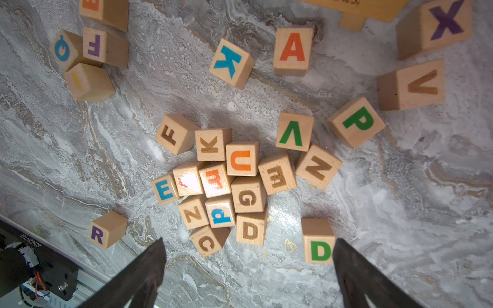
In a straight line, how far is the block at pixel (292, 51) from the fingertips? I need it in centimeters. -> 14.2 cm
